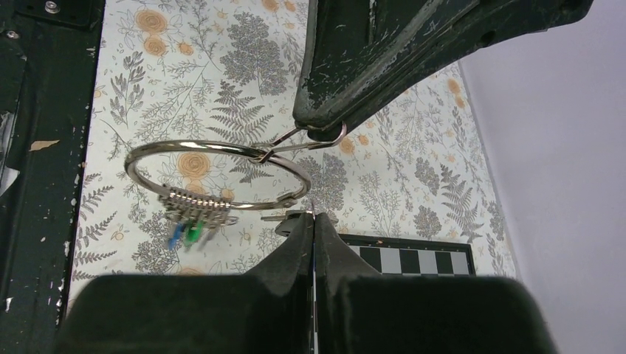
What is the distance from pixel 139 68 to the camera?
1.344 feet

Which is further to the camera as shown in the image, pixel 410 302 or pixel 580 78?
pixel 580 78

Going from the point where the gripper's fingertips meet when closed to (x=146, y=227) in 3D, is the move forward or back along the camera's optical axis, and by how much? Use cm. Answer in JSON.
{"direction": "forward", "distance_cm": 20.6}

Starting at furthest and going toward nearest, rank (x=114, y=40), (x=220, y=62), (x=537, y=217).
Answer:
1. (x=537, y=217)
2. (x=220, y=62)
3. (x=114, y=40)

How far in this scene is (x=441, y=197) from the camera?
0.584 m

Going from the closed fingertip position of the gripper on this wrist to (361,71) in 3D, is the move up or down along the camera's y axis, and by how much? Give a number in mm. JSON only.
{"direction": "up", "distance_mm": 54}

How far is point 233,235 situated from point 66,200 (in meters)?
0.178

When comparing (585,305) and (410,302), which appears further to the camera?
(585,305)

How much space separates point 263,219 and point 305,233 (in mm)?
306

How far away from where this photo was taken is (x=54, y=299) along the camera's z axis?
300mm

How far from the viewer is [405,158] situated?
1.883ft

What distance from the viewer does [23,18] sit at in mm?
362

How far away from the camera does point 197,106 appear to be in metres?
0.428

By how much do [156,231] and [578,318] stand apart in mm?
691

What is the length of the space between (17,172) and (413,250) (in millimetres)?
495

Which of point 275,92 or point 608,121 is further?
point 608,121

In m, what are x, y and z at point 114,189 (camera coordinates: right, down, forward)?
(-0.224, 0.010, 0.353)

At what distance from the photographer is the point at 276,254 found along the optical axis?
0.306 ft

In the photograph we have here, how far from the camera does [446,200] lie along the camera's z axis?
58.8 cm

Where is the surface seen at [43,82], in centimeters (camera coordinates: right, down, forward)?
(-30.5, -11.0, 35.4)

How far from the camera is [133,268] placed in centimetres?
33.8

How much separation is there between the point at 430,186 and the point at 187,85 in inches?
17.06

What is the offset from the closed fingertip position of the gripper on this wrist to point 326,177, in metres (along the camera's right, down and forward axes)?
(0.017, -0.023, 0.336)

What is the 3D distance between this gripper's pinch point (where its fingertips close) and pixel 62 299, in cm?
30.3

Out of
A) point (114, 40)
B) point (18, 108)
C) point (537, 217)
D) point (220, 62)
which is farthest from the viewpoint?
point (537, 217)

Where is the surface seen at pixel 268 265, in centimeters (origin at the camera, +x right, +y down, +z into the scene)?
(-1.3, 2.3, 8.6)

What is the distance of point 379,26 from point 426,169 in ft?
1.682
